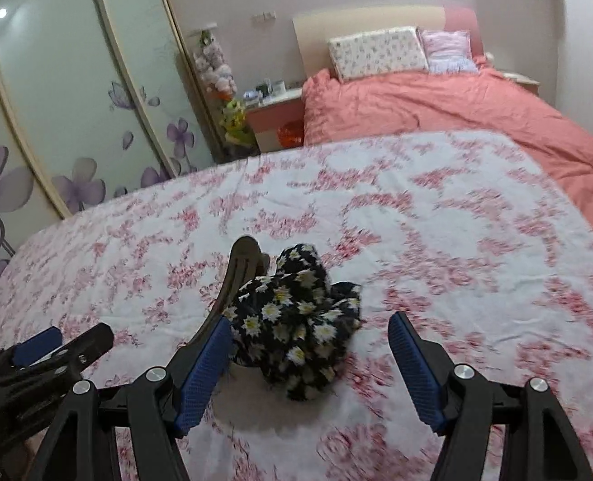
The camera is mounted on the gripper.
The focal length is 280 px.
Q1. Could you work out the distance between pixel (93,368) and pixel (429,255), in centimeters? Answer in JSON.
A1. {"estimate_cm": 29.1}

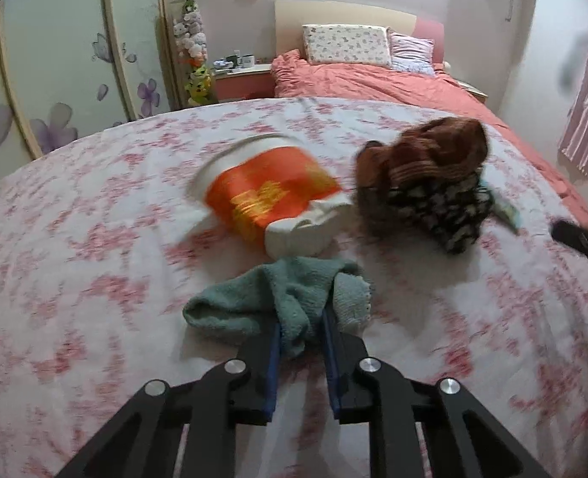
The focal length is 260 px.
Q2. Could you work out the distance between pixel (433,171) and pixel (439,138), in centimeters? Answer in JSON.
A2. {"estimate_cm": 2.0}

